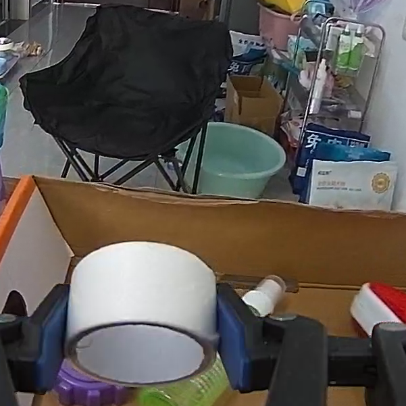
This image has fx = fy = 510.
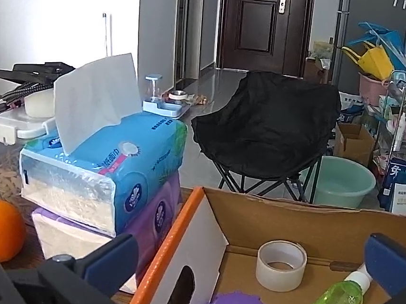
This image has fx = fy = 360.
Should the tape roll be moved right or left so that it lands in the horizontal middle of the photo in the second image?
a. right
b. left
b.
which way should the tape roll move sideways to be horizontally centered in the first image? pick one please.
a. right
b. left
a.
